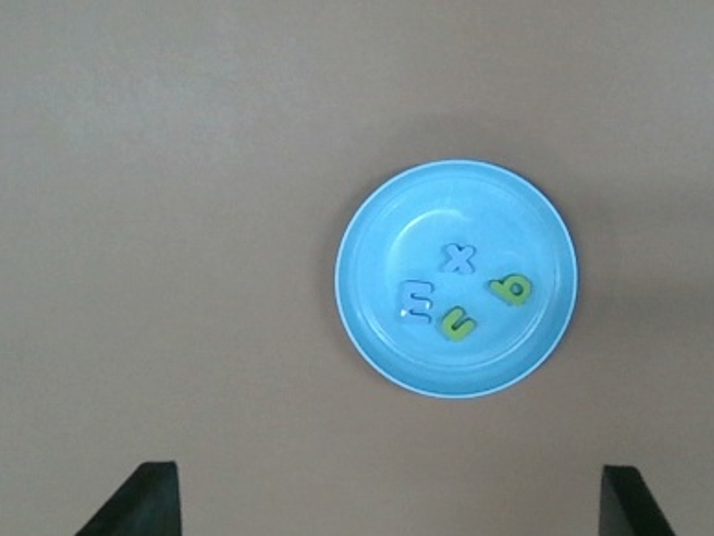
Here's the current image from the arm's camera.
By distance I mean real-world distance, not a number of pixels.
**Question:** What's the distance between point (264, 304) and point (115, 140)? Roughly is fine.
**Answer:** 18 centimeters

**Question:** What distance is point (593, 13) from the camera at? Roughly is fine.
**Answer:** 56 centimeters

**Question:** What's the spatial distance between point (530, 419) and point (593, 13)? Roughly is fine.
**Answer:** 35 centimeters

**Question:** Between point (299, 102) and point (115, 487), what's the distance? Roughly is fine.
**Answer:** 38 centimeters

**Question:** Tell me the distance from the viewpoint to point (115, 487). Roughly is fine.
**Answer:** 67 centimeters

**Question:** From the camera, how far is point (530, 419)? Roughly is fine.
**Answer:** 63 centimeters

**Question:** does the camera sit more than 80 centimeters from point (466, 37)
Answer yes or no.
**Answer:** no

